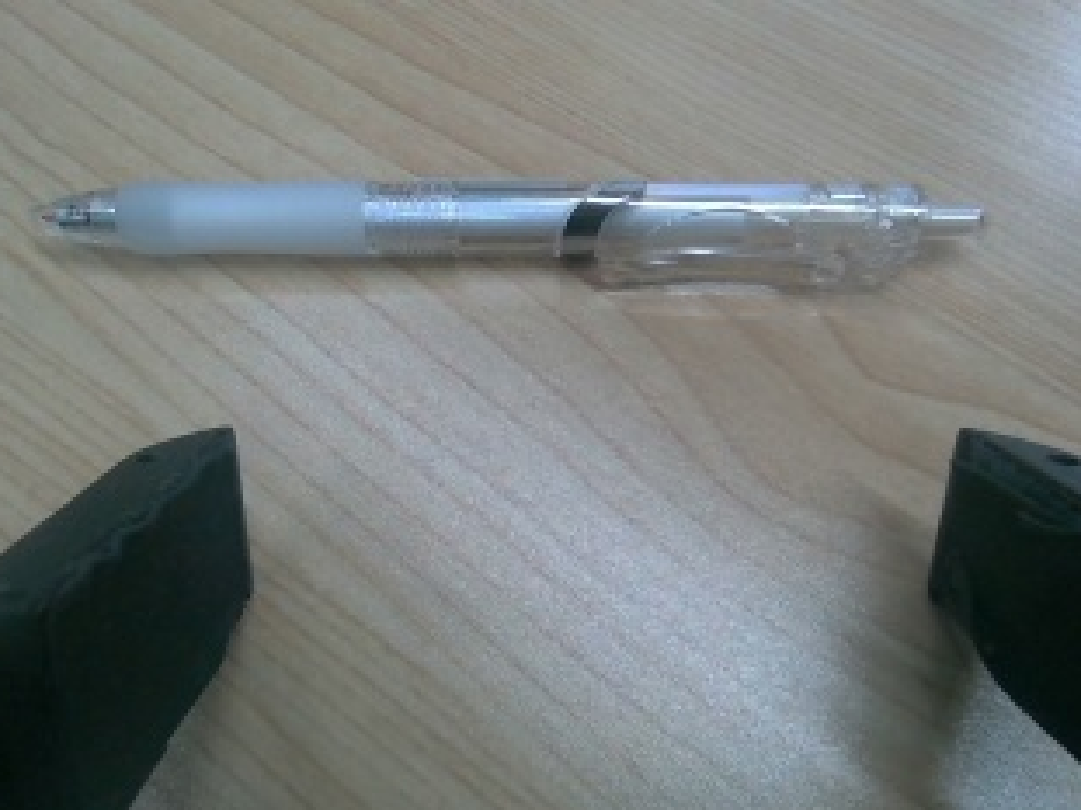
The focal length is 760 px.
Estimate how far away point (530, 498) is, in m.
0.105
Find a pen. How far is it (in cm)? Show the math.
Location: (519, 220)
Endpoints: (53, 234), (964, 234)
Size in the image = 964 - 53 = 911 px
Physical size ~ 14.4 cm
Distance from the camera = focal length * physical size / size in the image = 760 * 14.4 / 911 = 12.0 cm
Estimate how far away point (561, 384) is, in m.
0.113
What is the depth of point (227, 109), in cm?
13.9
